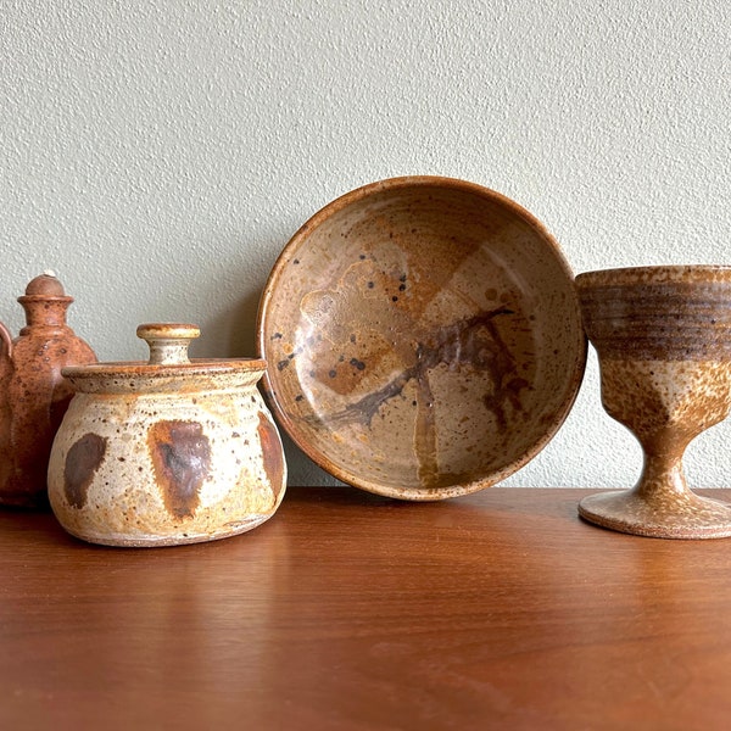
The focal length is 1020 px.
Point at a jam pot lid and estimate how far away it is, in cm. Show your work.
Location: (166, 367)
Endpoints: (61, 372), (263, 362)
Size in the image = √((263 - 61)² + (372 - 362)²) = 202 px
True size ≈ 9.2 cm
Distance = focal length · true size / size in the image = 1020 · 9.2 / 202 = 46.5 cm
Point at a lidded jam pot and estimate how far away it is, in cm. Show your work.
Location: (166, 447)
Endpoints: (49, 474), (273, 425)
Size in the image = √((273 - 49)² + (474 - 425)²) = 229 px
True size ≈ 10.2 cm
Distance = focal length · true size / size in the image = 1020 · 10.2 / 229 = 45.4 cm
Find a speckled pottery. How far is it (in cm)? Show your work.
Location: (422, 336)
Endpoints: (261, 353), (580, 322)
Size in the image = √((580 - 261)² + (353 - 322)²) = 321 px
True size ≈ 17.3 cm
Distance = focal length · true size / size in the image = 1020 · 17.3 / 321 = 55.0 cm
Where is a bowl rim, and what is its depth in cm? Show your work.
Location: (341, 468)
Endpoints: (380, 180), (448, 495)
Size in the image = √((448 - 380)² + (495 - 180)²) = 322 px
True size ≈ 16.6 cm
Distance = focal length · true size / size in the image = 1020 · 16.6 / 322 = 52.6 cm
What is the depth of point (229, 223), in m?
0.579
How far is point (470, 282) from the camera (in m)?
0.558
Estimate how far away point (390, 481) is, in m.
0.532
